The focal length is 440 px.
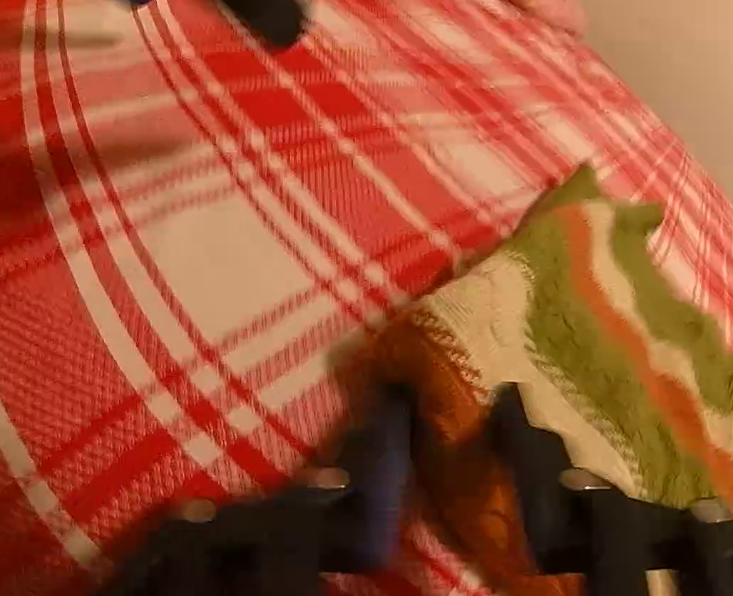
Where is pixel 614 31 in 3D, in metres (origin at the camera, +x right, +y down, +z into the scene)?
(0.952, -1.090, 1.316)

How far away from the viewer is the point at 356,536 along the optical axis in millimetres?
68

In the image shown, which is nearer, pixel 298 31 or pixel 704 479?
pixel 298 31

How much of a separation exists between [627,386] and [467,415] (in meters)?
0.08

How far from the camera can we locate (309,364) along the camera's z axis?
0.403ft

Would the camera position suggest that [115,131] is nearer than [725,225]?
Yes

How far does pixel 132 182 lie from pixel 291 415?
9.1 cm

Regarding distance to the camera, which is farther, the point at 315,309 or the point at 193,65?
the point at 193,65

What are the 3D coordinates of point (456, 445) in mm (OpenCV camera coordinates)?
(21, 36, 101)

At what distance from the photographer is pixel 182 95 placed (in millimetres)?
159

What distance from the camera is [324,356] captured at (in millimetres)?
126

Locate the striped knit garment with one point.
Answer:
[644,361]

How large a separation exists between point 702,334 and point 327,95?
29.8 cm

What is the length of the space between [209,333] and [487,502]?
85mm

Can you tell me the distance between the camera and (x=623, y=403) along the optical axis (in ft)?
0.44

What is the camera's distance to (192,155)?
14.5cm

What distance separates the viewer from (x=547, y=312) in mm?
143

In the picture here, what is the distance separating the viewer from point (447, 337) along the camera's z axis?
0.11m
